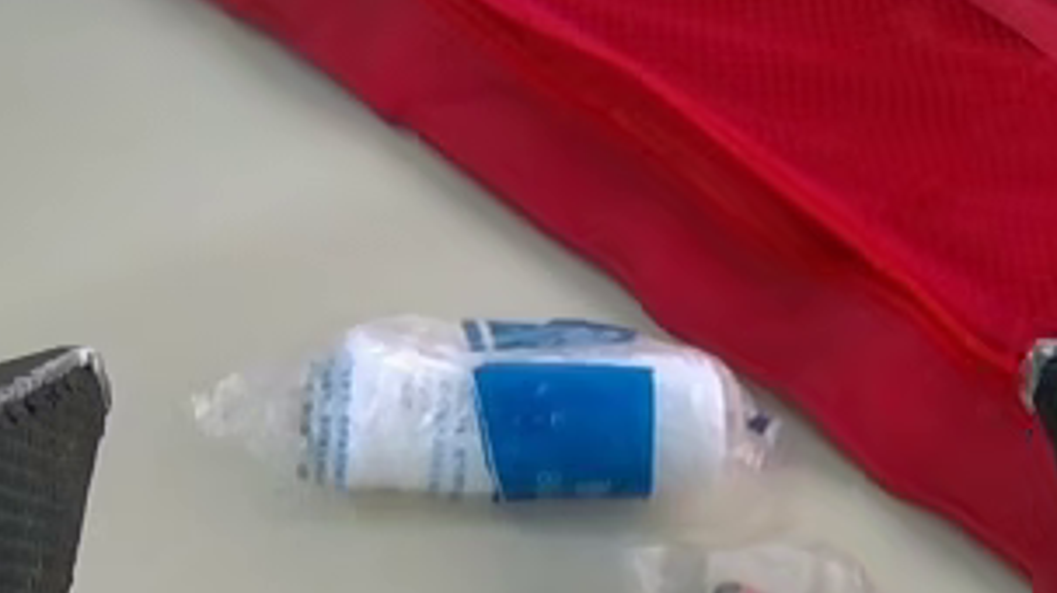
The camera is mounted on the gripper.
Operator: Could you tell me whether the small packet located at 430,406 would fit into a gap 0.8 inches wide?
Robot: no
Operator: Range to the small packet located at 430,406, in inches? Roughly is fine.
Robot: Approximately 11 inches.
